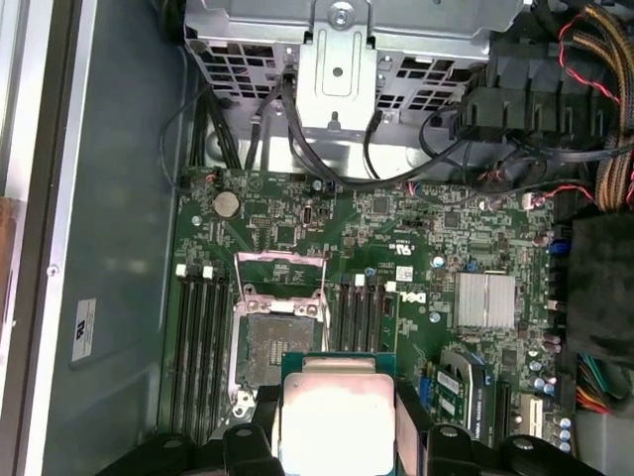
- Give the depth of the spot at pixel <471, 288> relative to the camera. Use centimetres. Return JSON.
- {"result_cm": 30.5}
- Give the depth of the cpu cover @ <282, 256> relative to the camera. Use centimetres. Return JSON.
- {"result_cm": 31.3}
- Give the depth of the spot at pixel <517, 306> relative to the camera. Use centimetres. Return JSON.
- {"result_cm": 31.2}
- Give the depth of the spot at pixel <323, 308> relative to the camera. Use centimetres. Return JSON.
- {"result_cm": 30.8}
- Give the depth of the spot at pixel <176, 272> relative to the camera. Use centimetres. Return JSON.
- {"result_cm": 29.4}
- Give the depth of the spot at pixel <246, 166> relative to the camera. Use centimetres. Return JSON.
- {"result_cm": 33.1}
